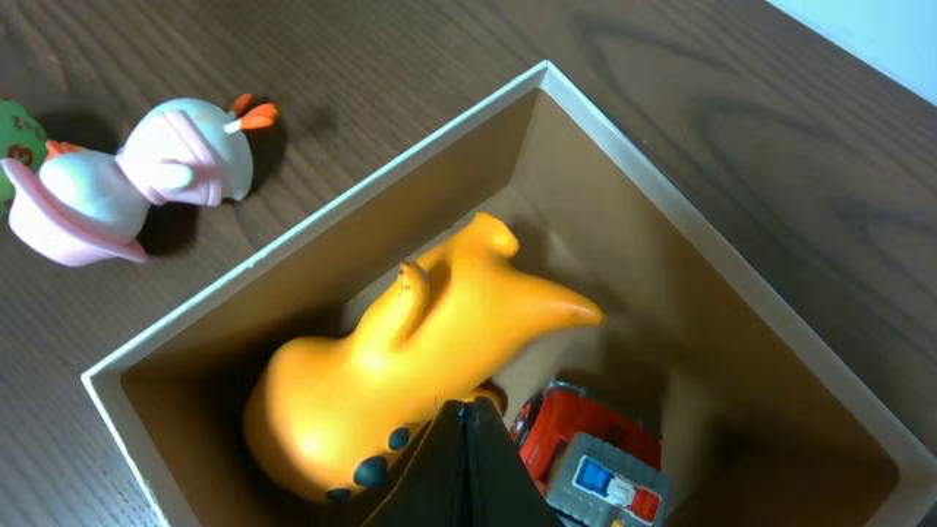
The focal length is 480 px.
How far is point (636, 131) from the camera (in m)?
0.288
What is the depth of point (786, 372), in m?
0.166
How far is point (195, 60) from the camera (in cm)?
28.9
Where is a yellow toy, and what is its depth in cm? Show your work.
Pixel: (349, 394)
Edges: (261, 466), (523, 274)
Span in pixels = √((523 − 261)² + (466 − 274)²) = 325 px
Actual span ≈ 12.3 cm
Depth = focal length × actual span ÷ span in pixels = 480 × 12.3 ÷ 325 = 18.2 cm
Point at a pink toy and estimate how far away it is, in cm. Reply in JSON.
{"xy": [183, 161], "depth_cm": 21.9}
